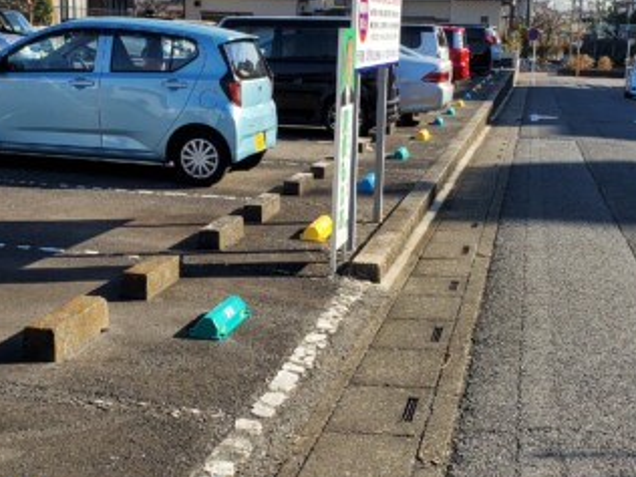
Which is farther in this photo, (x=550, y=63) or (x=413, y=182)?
(x=550, y=63)

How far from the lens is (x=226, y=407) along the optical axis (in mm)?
4800

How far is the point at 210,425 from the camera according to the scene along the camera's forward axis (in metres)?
4.58

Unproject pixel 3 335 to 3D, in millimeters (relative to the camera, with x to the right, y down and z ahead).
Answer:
(-1724, 529, 5657)

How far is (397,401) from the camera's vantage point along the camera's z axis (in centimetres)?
512

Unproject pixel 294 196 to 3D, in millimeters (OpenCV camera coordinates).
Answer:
(-230, -420, 10292)

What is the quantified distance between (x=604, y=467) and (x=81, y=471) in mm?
2134

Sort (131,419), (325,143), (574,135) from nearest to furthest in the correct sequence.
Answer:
(131,419) < (325,143) < (574,135)

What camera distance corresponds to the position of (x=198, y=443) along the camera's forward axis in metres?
4.38

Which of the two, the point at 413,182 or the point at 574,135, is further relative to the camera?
the point at 574,135

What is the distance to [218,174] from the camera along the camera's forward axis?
1052cm

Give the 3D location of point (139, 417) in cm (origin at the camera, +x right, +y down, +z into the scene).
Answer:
(-79, 80, 461)

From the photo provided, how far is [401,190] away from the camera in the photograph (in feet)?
36.8

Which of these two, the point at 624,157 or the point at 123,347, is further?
the point at 624,157

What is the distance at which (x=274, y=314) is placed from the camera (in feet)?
20.6

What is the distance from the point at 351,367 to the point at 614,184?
26.6 feet

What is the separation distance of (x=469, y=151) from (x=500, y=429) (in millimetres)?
12053

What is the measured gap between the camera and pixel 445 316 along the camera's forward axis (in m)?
6.72

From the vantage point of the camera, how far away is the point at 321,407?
4.99 m

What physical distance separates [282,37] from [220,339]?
10.6 m

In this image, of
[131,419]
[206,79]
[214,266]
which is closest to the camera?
[131,419]

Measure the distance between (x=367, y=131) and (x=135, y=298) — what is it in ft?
34.8

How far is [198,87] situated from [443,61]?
32.1 feet
